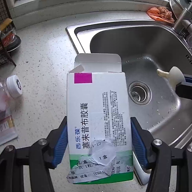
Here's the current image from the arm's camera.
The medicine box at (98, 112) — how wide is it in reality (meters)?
0.055 m wide.

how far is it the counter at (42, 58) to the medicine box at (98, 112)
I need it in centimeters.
Just about 20.8 cm.

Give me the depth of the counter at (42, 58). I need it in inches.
The depth is 9.5 in.

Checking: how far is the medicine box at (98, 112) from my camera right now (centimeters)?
It's roughly 9.9 cm from the lens.

